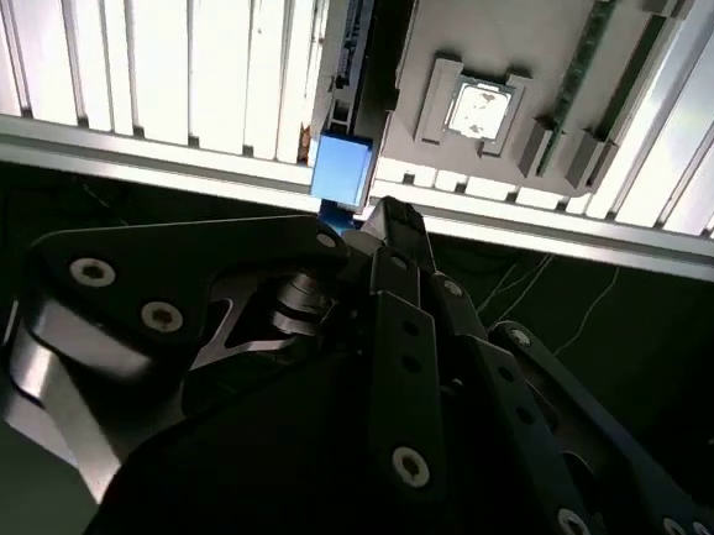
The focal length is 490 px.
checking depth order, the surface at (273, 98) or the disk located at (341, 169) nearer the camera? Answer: disk located at (341, 169)
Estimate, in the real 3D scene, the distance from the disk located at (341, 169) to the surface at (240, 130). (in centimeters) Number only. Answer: 18.3
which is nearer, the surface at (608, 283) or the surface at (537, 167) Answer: surface at (537, 167)
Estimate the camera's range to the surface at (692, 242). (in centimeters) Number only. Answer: 38.5
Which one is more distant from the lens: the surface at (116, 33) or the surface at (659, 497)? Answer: surface at (116, 33)
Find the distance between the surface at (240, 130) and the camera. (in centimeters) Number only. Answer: 34.7
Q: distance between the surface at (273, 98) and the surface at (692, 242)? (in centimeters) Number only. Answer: 34.2
